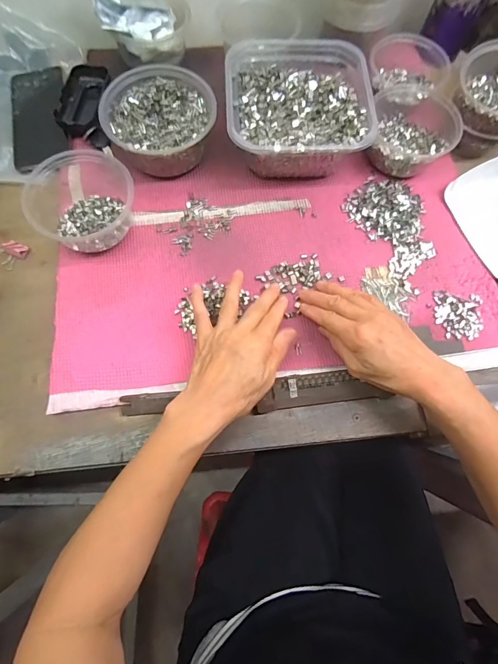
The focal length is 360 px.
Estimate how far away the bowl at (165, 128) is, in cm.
46.1
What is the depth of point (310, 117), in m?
0.432
